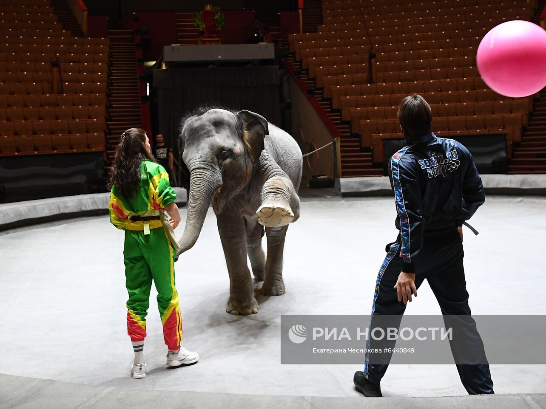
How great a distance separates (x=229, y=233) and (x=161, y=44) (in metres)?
15.1

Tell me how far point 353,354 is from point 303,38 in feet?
46.1

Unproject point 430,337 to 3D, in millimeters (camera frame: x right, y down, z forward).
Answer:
(939, 791, 3416)

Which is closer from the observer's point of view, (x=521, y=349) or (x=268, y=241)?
(x=521, y=349)

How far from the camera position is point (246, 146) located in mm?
3925

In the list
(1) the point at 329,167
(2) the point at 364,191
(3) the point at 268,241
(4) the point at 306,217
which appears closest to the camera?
(3) the point at 268,241

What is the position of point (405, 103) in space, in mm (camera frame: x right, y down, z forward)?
(571, -435, 2479)

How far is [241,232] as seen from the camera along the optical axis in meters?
4.09

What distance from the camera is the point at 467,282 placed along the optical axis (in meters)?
4.76

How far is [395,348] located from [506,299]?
1.32 meters

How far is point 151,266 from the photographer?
3.12 m

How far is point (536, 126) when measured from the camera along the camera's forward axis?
12.7m

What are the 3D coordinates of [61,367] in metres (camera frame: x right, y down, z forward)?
(-1.20, 0.93, 3.28)

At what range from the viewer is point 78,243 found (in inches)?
286

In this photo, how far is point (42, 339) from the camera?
3.77 meters

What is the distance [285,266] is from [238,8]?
1687 centimetres

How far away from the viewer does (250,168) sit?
12.8 feet

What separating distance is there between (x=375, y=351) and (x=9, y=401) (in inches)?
58.8

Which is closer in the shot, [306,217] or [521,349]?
[521,349]

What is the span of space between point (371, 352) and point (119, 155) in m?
1.67

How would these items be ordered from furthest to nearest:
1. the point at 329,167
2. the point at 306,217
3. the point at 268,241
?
1. the point at 329,167
2. the point at 306,217
3. the point at 268,241

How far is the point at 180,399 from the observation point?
2.03 meters

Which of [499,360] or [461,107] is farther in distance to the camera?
[461,107]
